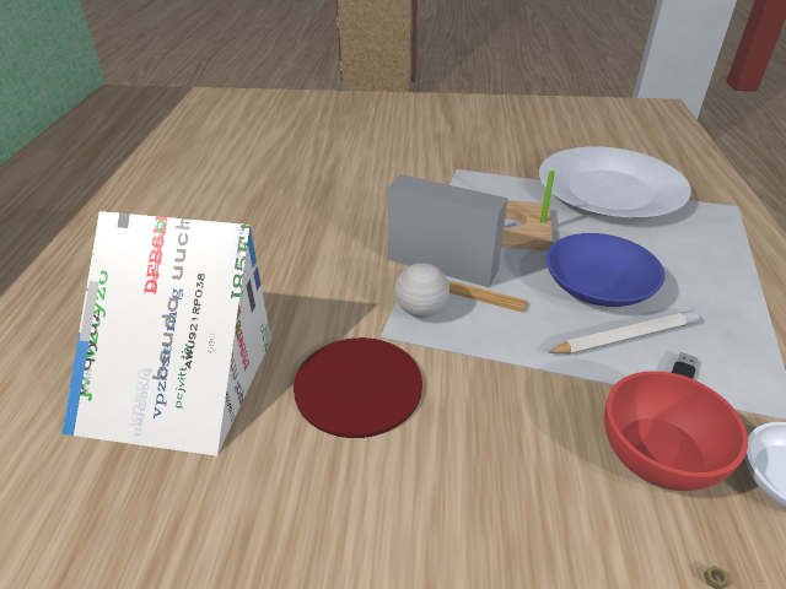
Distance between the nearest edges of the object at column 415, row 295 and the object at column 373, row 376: 1.2 inches
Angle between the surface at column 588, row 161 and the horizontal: 23°
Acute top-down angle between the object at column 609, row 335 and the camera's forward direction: 72°
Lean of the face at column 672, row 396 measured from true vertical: 20°
